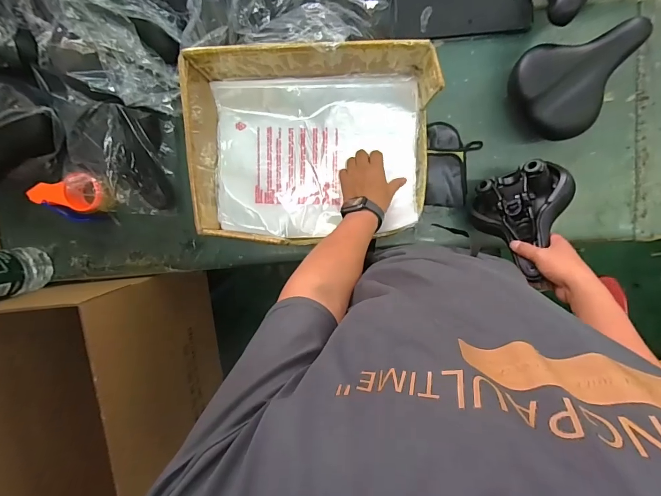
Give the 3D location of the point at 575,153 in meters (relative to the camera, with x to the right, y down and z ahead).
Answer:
(0.517, -0.199, 0.759)

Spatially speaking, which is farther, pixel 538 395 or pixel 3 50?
pixel 3 50

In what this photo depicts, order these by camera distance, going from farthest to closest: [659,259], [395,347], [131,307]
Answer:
[659,259] → [131,307] → [395,347]

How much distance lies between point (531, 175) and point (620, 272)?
3.903 ft

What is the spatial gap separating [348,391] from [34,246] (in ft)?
2.92

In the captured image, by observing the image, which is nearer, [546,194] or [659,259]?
[546,194]

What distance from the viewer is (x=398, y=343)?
0.27 metres

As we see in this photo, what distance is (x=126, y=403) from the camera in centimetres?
70.8

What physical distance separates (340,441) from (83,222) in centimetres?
80.5

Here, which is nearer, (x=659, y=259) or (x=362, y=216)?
(x=362, y=216)

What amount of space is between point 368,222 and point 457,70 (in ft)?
1.37

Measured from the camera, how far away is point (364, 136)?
0.71 metres

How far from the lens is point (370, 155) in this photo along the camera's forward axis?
69.4 cm

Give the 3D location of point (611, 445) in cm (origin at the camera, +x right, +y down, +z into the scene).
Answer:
(14.4, 10.1, 18.2)

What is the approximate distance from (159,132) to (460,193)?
0.66 metres

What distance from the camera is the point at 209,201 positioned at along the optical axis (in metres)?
0.65

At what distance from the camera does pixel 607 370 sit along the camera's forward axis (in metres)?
0.23

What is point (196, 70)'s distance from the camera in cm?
60.6

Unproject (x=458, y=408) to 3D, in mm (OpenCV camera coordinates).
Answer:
(73, 92, 203)

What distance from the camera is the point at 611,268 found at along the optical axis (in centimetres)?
149.0

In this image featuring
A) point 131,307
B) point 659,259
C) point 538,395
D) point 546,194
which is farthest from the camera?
point 659,259

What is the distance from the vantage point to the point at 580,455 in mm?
177

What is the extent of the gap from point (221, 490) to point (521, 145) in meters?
0.84
